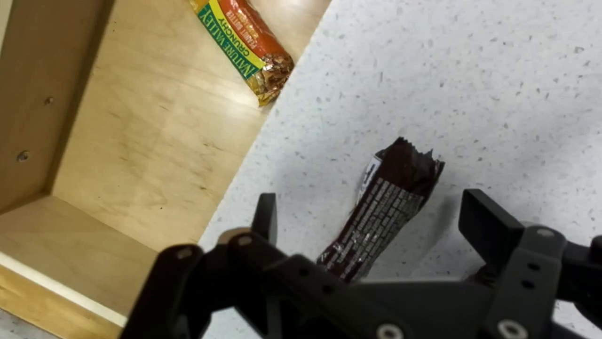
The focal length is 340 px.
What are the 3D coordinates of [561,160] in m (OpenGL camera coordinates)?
(0.124, 0.002, -0.166)

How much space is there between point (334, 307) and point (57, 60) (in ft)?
1.099

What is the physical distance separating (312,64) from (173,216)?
282 millimetres

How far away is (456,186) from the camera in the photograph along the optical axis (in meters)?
0.175

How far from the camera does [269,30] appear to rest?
29.3cm

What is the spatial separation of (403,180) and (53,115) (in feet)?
1.124

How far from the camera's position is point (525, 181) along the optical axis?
171 millimetres

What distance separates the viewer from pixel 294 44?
0.306m

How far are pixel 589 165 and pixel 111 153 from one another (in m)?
0.392

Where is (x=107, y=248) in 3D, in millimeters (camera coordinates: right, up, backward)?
(-209, -89, -367)

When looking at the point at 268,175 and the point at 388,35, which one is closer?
the point at 388,35

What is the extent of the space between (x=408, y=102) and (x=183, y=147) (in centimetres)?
25.5

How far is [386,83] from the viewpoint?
0.532 feet

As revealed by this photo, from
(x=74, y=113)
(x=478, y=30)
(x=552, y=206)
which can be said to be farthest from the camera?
(x=74, y=113)

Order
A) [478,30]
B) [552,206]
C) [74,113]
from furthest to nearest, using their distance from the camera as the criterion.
[74,113] > [552,206] > [478,30]

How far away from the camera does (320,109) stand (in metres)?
0.169

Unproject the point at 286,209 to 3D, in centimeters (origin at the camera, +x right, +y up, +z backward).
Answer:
(-1.0, -2.4, -18.9)

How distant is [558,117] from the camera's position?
160 millimetres

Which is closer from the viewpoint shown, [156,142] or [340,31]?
[340,31]

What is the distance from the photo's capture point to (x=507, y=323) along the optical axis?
7.0 centimetres

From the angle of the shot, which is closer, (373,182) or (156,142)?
(373,182)

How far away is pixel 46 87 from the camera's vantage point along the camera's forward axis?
0.303 metres

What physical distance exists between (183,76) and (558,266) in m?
0.317
